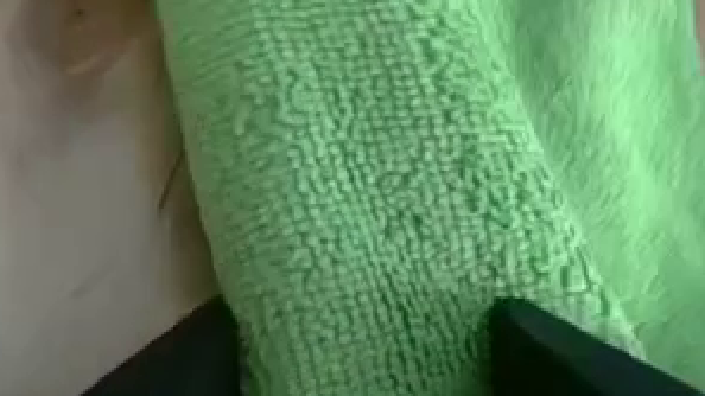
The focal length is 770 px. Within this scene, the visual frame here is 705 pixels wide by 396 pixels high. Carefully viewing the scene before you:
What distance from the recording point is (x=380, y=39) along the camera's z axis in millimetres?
107

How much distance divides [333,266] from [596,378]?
0.110 feet

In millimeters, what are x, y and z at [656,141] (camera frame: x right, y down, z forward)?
(56, -11, 147)

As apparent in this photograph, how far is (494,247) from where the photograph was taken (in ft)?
0.335

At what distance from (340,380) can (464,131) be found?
37 millimetres

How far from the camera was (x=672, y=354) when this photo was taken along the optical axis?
131 millimetres

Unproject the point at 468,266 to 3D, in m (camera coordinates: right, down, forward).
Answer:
(0.015, 0.009, 0.101)

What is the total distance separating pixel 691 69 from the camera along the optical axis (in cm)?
15.6

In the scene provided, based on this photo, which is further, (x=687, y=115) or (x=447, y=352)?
(x=687, y=115)

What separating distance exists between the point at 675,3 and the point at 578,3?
0.026 meters

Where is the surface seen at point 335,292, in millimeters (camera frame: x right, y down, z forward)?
(-2, 12, 96)

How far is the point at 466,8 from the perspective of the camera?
11.5 cm

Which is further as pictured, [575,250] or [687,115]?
[687,115]

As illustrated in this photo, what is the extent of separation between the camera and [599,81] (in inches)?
5.60

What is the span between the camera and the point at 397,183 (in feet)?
0.335

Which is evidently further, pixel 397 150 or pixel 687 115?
pixel 687 115

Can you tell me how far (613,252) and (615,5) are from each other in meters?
0.051

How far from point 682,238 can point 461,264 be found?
62 mm

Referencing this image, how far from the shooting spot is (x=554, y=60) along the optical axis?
0.139 metres

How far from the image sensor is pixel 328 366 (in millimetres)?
94
